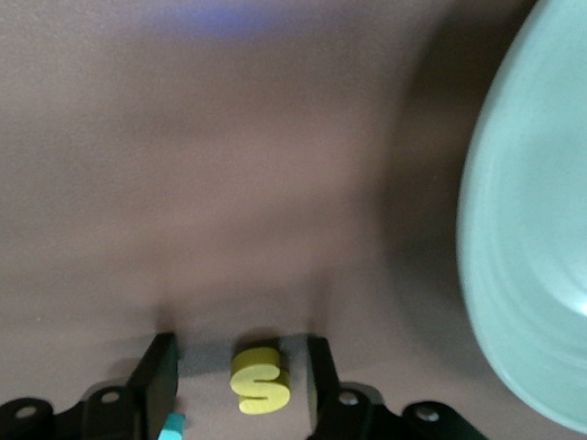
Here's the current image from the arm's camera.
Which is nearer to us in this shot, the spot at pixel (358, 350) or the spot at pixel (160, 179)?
The spot at pixel (160, 179).

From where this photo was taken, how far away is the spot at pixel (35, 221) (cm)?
12.9 cm.

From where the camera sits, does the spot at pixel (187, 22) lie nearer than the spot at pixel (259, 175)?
Yes.

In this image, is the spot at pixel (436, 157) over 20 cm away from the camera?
No.

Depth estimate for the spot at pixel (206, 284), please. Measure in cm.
14.4 cm.

